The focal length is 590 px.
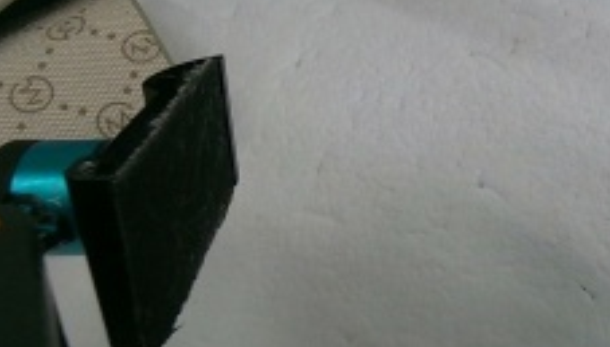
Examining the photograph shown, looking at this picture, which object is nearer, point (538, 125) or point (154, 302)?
point (154, 302)

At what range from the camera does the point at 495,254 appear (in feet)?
0.402

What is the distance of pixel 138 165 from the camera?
76mm

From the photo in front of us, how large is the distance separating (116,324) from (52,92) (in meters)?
0.070

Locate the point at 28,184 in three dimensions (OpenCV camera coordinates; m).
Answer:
(-0.037, 0.001, 0.086)

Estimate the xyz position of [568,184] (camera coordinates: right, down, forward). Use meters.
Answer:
(0.060, 0.003, 0.127)

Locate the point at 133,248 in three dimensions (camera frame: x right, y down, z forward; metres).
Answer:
(-0.020, 0.009, 0.075)

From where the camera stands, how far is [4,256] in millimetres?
68

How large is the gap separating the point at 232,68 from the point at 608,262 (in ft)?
0.344

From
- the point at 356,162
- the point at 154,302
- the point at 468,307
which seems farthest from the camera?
the point at 356,162

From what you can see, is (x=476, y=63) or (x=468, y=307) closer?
(x=468, y=307)

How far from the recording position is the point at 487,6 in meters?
0.156

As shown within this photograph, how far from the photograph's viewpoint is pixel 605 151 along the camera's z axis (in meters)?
0.129

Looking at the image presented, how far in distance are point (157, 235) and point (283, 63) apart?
8.7 cm

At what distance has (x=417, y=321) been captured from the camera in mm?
119

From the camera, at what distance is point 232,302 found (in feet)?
0.420

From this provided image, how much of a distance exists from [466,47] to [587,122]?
38 mm

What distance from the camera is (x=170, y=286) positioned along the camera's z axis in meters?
0.085

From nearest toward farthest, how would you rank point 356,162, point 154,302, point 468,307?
point 154,302
point 468,307
point 356,162

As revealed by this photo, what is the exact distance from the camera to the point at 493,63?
0.147 meters

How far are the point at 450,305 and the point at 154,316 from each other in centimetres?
6.3

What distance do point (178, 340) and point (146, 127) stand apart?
60 millimetres

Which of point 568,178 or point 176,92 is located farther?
point 568,178
